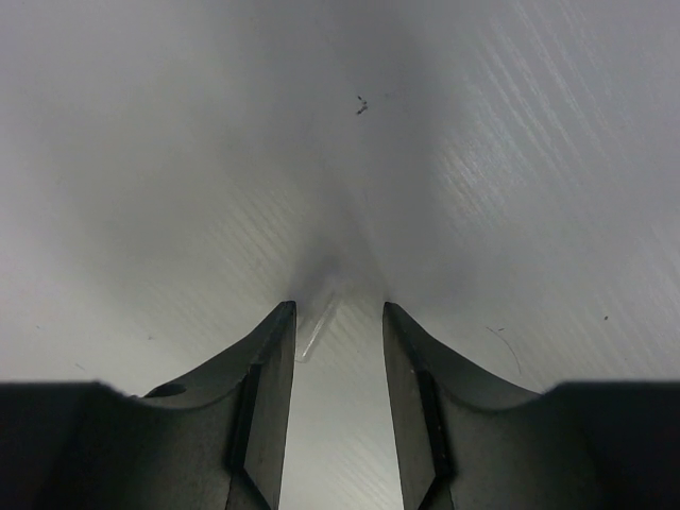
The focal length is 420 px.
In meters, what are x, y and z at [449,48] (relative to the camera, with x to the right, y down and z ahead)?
(0.030, -0.059, 0.116)

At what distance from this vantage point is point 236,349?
0.100m

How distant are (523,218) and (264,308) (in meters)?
0.095

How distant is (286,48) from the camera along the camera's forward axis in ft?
0.388

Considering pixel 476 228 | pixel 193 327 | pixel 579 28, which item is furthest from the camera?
pixel 193 327

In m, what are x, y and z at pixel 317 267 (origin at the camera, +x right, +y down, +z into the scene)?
(-0.009, 0.003, 0.146)

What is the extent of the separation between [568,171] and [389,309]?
0.232ft

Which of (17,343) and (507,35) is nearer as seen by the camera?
(507,35)

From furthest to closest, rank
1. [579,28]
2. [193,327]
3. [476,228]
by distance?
1. [193,327]
2. [476,228]
3. [579,28]

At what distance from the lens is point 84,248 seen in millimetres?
148

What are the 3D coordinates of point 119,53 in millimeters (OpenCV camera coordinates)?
(-66, -61, 121)

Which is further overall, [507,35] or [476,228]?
[476,228]

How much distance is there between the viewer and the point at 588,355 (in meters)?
0.154

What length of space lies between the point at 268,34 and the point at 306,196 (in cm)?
4.8

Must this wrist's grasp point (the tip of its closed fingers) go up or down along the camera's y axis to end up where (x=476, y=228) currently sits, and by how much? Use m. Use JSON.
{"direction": "up", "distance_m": 0.029}

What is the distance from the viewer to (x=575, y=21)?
0.112 metres

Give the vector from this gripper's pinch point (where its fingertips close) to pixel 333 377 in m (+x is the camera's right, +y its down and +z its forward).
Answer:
(-0.003, 0.027, 0.016)

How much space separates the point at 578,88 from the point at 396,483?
172 mm

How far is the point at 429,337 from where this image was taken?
110 millimetres

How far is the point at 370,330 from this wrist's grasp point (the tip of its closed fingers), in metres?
0.015

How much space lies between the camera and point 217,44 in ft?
0.390

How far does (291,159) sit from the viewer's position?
0.430 feet

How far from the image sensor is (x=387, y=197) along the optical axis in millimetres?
134

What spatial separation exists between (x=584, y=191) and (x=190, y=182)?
0.414 feet

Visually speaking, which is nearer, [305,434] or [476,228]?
[476,228]

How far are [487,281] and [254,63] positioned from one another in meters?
0.102

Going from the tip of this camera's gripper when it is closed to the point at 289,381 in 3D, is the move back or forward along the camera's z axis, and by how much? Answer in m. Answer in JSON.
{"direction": "back", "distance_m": 0.019}
